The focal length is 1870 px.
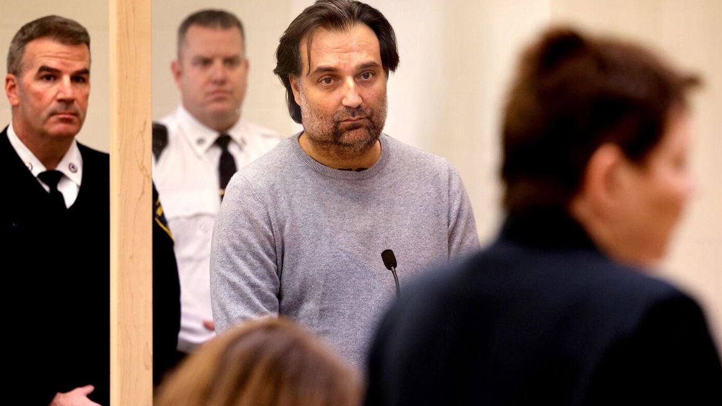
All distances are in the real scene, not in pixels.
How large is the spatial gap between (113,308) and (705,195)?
8.58 feet

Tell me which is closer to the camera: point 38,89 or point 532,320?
point 532,320

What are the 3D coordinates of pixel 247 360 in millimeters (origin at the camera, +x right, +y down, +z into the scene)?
(-126, 175, 2070)

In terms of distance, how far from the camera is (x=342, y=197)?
4.50 metres

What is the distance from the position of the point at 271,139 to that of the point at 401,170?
10.6 ft

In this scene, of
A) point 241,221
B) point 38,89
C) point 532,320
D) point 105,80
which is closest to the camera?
point 532,320

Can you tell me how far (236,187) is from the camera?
4433 millimetres

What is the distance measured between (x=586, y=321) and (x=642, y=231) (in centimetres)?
17

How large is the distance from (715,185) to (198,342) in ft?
6.53

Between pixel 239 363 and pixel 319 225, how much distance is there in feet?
7.71

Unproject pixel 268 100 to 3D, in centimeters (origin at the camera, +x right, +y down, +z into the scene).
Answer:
(-40, -45, 810)

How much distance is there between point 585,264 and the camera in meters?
1.86

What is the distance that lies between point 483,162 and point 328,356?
5593 millimetres

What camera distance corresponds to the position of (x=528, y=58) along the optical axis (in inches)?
79.3

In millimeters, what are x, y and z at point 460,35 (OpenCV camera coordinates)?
(414, -699, 7770)

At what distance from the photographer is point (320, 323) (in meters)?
4.34

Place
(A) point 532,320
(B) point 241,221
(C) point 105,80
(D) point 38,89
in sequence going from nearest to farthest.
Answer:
1. (A) point 532,320
2. (B) point 241,221
3. (D) point 38,89
4. (C) point 105,80

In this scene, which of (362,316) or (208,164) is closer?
(362,316)

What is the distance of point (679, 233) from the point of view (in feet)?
21.9

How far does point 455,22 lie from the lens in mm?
7727

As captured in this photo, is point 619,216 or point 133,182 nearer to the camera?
point 619,216

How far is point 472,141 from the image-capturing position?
7.77 metres

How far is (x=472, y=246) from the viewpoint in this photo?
4.66 metres
